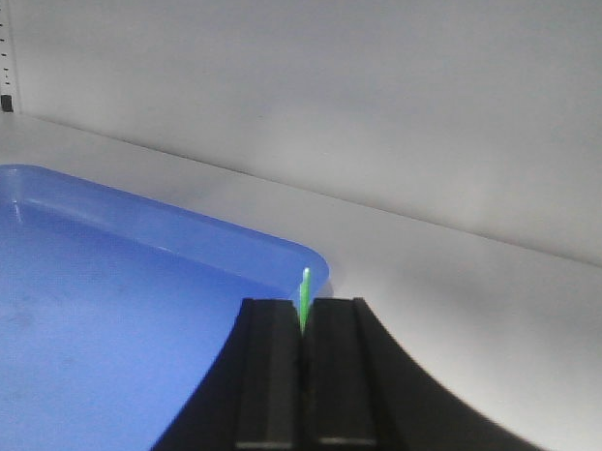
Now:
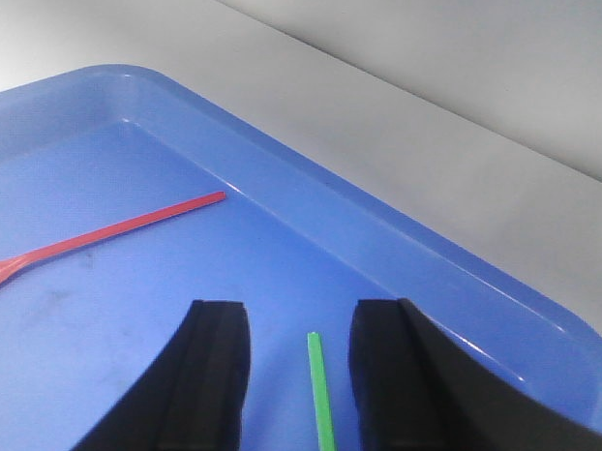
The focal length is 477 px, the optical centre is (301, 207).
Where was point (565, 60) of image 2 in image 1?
[313, 123]
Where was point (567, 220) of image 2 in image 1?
[333, 216]
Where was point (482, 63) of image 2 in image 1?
[269, 134]
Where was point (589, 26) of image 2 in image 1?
[318, 101]
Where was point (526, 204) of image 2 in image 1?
[307, 212]
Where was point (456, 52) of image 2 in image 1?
[252, 130]
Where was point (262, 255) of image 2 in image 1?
[118, 252]
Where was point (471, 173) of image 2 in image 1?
[272, 200]
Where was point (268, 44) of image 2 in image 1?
[125, 146]
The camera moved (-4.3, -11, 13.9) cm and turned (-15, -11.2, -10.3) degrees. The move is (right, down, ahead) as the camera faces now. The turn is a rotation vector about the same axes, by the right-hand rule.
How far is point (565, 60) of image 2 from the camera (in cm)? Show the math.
In image 1: (313, 123)
Lens distortion: small
Without the rotation = (313, 123) rotated by (15, 11.2, 10.3) degrees = (442, -7)
Shift in x = 442 - 565 = -123 px
Pixels from centre = 442 - 301 = 141 px
Depth = (focal length * move right - pixels from centre * move ahead) / shift = (477 * (-4.3) - 141 * 13.9) / (-123) = (-2051.1 - 1959.9) / (-123) = -4011 / (-123) = 32.6 cm
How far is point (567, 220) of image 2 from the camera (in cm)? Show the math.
In image 1: (333, 216)
Lens distortion: small
Without the rotation = (333, 216) rotated by (15, 11.2, 10.3) degrees = (441, 102)
Shift in x = 441 - 567 = -126 px
Pixels from centre = 441 - 301 = 140 px
Depth = (focal length * move right - pixels from centre * move ahead) / shift = (477 * (-4.3) - 140 * 13.9) / (-126) = (-2051.1 - 1946) / (-126) = -3997.1 / (-126) = 31.7 cm
